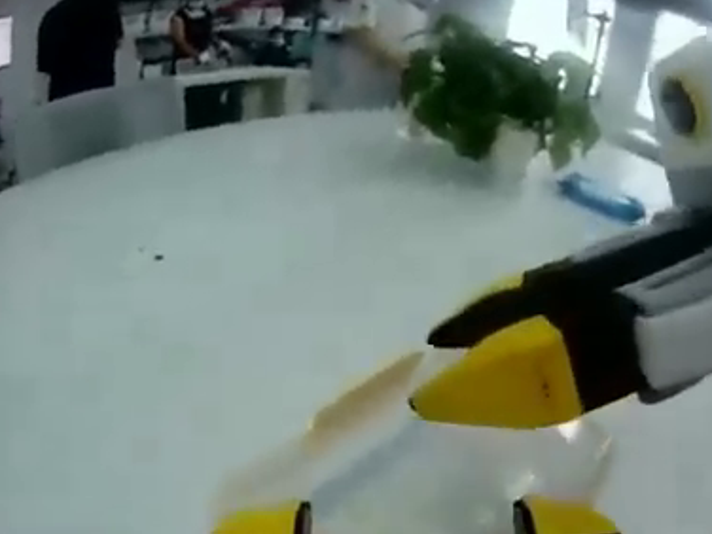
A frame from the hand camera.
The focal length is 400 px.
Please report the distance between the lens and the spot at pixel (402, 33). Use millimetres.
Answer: 1326 mm
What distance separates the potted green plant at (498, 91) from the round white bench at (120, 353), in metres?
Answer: 0.611 m
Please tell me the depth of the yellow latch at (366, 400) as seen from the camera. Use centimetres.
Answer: 25.5 cm
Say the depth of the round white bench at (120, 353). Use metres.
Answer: 0.274 m
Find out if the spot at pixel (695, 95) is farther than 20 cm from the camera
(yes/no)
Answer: No
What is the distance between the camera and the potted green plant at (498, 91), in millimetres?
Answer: 570 mm
